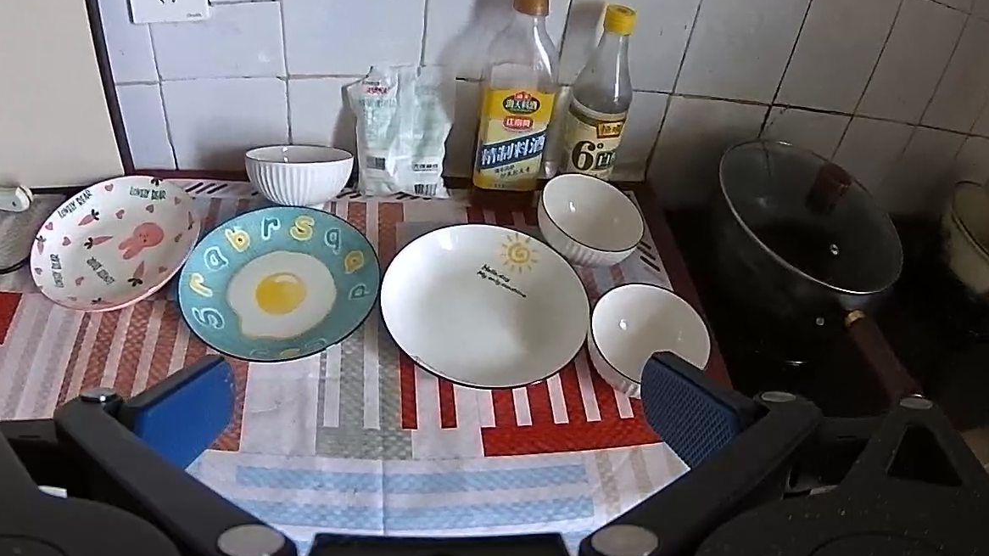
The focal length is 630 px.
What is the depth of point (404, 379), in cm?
56.1
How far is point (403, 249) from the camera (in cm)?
67.9
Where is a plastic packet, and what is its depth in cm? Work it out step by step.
Position in the image: (402, 105)
Opposite edges: (400, 66), (400, 193)
Size in pixels = 193 − 66 = 127 px
Real size ≈ 14.2 cm
Distance from the camera = focal length × real size / size in pixels = 630 × 14.2 / 127 = 70.4 cm
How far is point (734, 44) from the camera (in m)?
0.670
